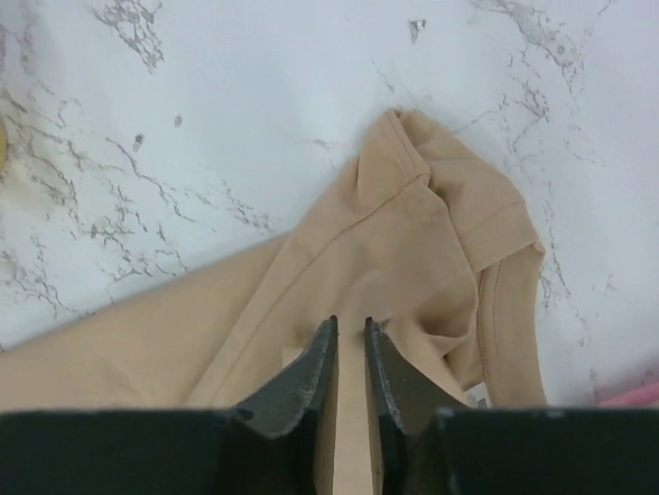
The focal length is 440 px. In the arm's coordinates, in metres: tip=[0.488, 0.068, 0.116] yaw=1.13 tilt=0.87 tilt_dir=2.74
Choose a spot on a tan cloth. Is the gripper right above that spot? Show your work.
Tan cloth: pixel (419, 240)
Spot straight below the gripper: (360, 310)
Gap right in the image ≈ 0.032 m
Gap up in the image ≈ 0.036 m
Image right, in the arm's axes = (cos(yaw), sin(yaw)) = (cos(1.13), sin(1.13)) = (0.427, 0.904)
Image up, in the arm's axes = (-sin(yaw), cos(yaw)) = (-0.904, 0.427)
Move = gap right · image right + gap up · image up = 0.032 · (0.427, 0.904) + 0.036 · (-0.904, 0.427) = (-0.019, 0.044) m
New position = tip + move = (0.488, 0.068) + (-0.019, 0.044) = (0.469, 0.112) m
Length of the move = √((-0.019)² + 0.044²) = 0.048 m
Lined up (within 0.02 m)? 0.048 ≥ 0.02, so no
